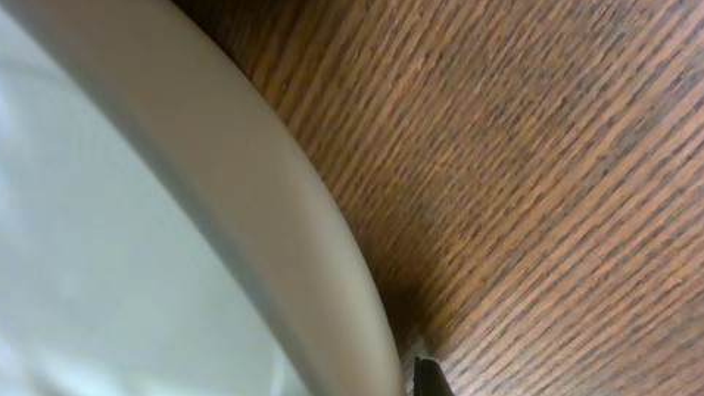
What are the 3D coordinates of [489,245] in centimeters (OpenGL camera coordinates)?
(2.5, -0.9, -8.4)

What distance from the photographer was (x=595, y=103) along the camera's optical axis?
0.069 meters

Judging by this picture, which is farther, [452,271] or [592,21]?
[452,271]

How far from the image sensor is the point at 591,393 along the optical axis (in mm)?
90

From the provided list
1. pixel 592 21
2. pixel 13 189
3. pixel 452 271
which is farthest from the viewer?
pixel 13 189

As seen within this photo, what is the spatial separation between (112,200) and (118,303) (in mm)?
31

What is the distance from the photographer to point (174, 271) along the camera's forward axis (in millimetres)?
111

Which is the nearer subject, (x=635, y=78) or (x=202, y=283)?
(x=635, y=78)

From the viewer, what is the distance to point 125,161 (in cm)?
10.2

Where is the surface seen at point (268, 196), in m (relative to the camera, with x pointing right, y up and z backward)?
(-0.012, 0.000, -0.070)

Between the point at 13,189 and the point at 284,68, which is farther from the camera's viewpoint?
the point at 13,189

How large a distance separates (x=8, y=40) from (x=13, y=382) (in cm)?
11.9

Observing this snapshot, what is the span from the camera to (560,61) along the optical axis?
0.068 m

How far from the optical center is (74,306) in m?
0.133

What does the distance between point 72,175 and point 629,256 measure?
0.115 meters

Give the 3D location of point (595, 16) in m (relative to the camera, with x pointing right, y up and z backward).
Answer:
(0.034, 0.025, -0.065)

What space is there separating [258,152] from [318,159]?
18 mm

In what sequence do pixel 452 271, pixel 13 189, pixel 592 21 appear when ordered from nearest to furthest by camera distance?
pixel 592 21 → pixel 452 271 → pixel 13 189

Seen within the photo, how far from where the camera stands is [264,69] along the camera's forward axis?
0.085 meters

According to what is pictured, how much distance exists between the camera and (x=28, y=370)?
0.511 ft

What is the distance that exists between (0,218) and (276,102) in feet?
0.292

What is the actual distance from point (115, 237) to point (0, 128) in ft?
0.113

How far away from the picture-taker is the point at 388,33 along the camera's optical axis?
0.247 ft
